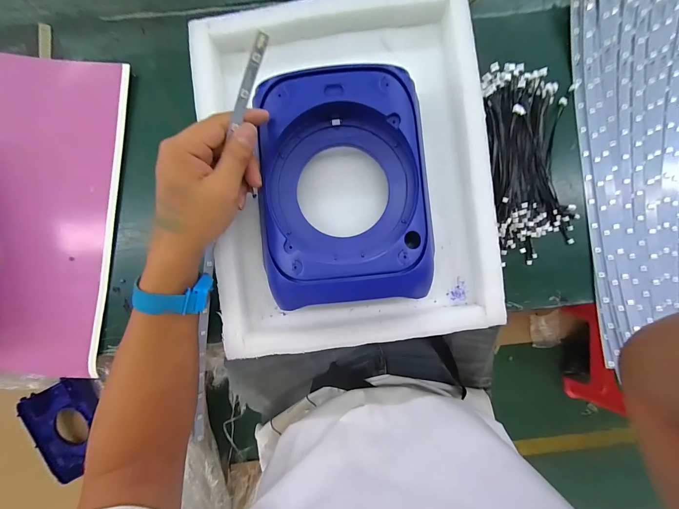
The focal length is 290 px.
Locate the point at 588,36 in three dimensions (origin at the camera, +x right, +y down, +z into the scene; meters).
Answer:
(0.285, -0.249, 0.330)

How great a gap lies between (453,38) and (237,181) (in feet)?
0.883

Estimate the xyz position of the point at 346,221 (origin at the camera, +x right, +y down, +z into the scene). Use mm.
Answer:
(7, -36, 313)

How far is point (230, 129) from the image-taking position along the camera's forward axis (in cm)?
24.7

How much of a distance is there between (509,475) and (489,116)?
352mm

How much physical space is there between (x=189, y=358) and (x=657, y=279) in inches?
19.86

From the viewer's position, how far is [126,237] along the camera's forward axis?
13.77 inches

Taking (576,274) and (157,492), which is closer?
(157,492)

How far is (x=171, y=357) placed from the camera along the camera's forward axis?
0.270 m

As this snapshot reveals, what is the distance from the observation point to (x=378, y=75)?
267 millimetres

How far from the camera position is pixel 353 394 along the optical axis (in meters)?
0.377

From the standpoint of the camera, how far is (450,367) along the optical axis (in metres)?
0.435

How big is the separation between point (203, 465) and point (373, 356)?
26.36 inches

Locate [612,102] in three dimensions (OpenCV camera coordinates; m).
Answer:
(0.313, -0.175, 0.331)

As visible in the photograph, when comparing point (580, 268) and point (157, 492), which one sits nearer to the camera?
point (157, 492)

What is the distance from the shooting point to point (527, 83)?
12.90 inches

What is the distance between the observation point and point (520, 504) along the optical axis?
232 mm

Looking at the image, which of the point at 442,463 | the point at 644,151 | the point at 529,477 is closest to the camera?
the point at 529,477

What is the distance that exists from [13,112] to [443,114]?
0.513 meters

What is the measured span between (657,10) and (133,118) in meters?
0.612

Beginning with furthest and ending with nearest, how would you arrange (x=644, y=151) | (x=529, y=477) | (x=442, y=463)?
(x=644, y=151)
(x=442, y=463)
(x=529, y=477)

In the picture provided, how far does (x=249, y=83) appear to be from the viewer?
231 mm

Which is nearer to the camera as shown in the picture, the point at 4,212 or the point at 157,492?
the point at 157,492
